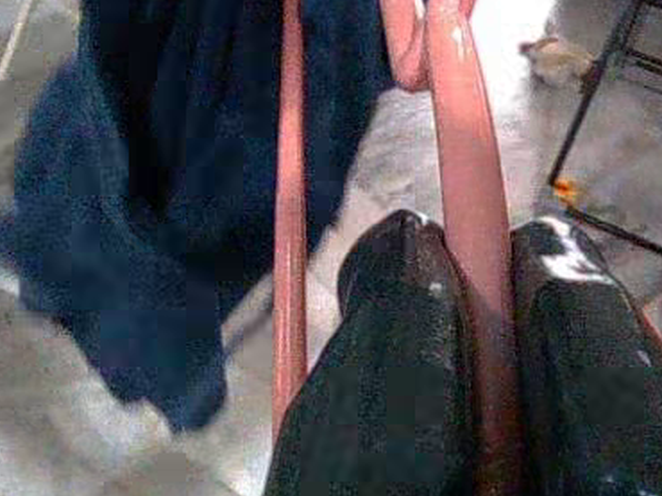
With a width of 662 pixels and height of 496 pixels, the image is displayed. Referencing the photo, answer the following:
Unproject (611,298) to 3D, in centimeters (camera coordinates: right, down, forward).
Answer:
(2.8, 0.5, 7.1)

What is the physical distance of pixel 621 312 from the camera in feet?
0.225

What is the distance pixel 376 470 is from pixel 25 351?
1.008 metres

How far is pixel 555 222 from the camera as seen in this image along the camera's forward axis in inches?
3.43

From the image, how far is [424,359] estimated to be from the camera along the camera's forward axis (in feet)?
0.211

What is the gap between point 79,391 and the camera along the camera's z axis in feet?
3.108

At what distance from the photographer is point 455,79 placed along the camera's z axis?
0.306 ft

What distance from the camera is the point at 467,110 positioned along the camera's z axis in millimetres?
91

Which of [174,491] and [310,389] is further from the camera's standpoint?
[174,491]

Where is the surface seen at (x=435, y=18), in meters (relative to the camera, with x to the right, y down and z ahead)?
(0.015, -0.032, 0.099)

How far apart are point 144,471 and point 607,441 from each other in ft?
2.917

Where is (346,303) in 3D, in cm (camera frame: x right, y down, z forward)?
(0.2, 0.6, 7.7)

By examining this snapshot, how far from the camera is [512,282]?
82 mm

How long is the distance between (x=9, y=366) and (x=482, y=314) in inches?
38.92

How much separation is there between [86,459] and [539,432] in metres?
0.903

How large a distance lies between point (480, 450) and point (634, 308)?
0.069 ft

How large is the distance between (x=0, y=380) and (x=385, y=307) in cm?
98.2

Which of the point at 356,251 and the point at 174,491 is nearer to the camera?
the point at 356,251

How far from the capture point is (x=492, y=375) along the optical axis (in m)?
0.074

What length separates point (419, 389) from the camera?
0.203 feet
